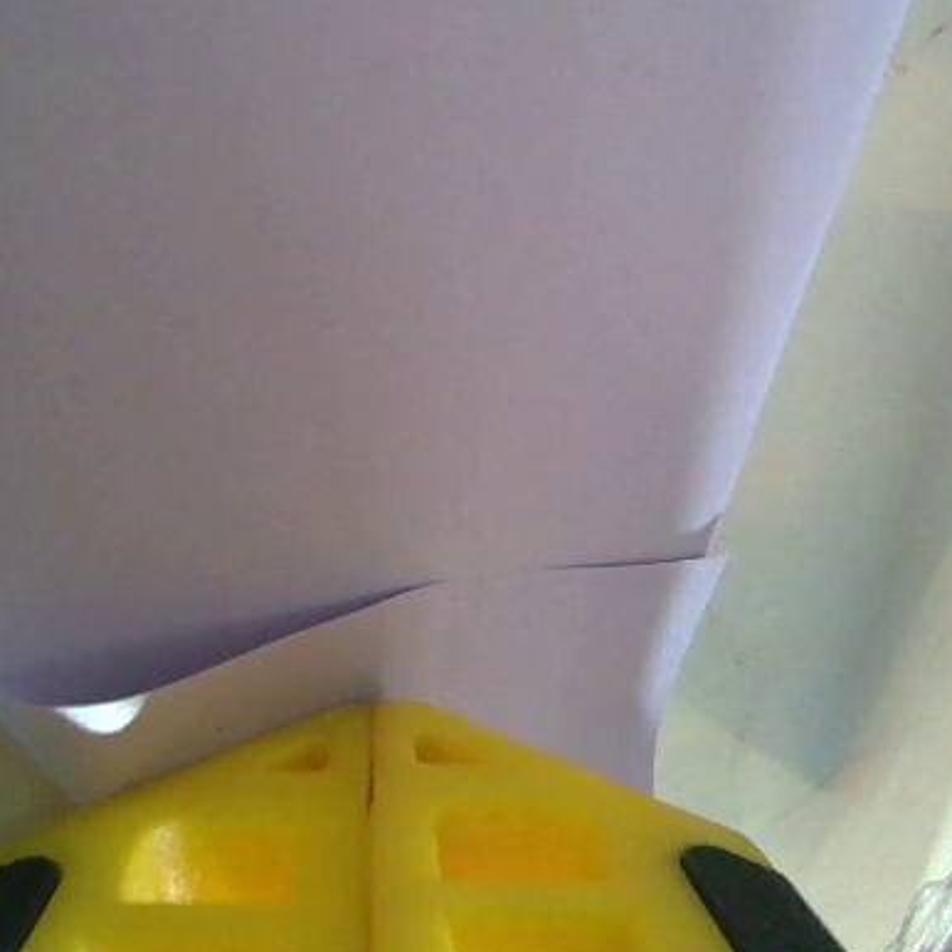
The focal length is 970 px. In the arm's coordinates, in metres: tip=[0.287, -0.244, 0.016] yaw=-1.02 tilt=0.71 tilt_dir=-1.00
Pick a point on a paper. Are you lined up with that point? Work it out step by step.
Paper: pixel (400, 171)
Where the gripper would land if lowered straight down: (361, 746)
Error right in the image: about 0.004 m
Error up in the image: about 0.055 m
Image right, in the arm's axes = (cos(yaw), sin(yaw)) = (cos(-1.02), sin(-1.02)) = (0.523, -0.852)
Image up, in the arm's axes = (-sin(yaw), cos(yaw)) = (0.852, 0.523)
Move = error right * image right + error up * image up = 0.004 * (0.523, -0.852) + 0.055 * (0.852, 0.523) = (0.049, 0.025) m
Goal = tip + move = (0.287, -0.244) + (0.049, 0.025) = (0.336, -0.219) m
Length of the move = sqrt(0.049^2 + 0.025^2) = 0.055 m
Lined up (within 0.02 m)? 0.055 >= 0.02, so no
